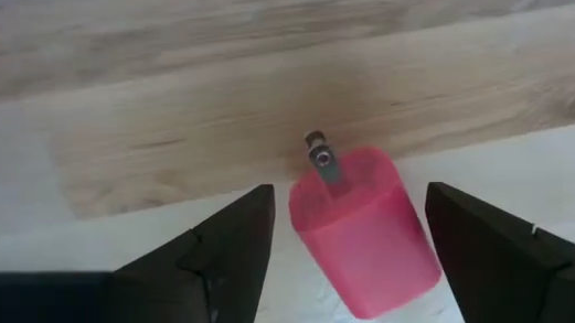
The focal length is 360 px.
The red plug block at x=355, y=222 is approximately 3.1 centimeters in width.
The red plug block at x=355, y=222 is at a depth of 9.6 centimeters.
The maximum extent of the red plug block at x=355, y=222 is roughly 6.1 centimeters.
